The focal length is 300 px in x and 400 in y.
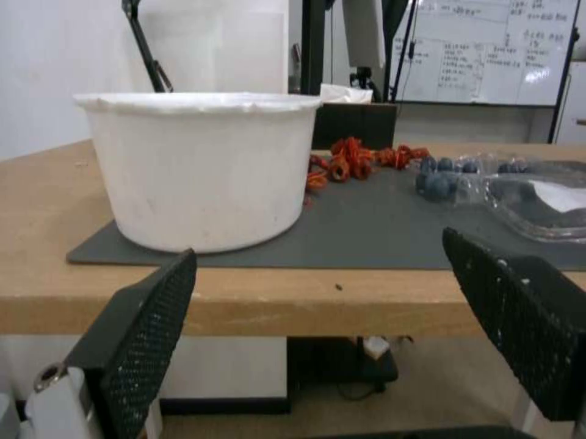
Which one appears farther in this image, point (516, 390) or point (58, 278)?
point (516, 390)

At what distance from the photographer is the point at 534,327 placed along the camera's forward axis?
0.076 m

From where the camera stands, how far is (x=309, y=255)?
25.1 cm

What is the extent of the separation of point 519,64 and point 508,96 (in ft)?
0.638

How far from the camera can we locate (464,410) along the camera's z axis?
111.4 cm

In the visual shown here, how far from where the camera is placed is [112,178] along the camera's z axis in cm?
23.8

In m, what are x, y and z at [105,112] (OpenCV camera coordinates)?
(-0.134, -0.059, 0.209)

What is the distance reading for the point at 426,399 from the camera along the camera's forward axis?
1.149 metres

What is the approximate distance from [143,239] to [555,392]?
258 mm

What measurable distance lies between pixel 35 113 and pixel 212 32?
492 millimetres

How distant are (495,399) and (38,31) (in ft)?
5.644

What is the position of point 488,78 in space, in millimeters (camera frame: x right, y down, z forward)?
(1641, -908, 2470)

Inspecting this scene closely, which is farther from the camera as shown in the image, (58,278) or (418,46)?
(418,46)

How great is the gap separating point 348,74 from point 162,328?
8.278ft

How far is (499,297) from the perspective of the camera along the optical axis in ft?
0.291

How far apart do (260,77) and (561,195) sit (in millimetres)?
626

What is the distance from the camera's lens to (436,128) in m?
2.825

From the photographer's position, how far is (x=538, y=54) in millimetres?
2433

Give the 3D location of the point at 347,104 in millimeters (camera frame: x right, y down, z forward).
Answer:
(118, -194, 647)

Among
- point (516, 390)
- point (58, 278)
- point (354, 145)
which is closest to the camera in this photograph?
point (58, 278)

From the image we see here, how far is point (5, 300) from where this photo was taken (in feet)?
0.654

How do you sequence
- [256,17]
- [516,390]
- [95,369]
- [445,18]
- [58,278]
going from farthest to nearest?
[445,18] → [516,390] → [256,17] → [58,278] → [95,369]
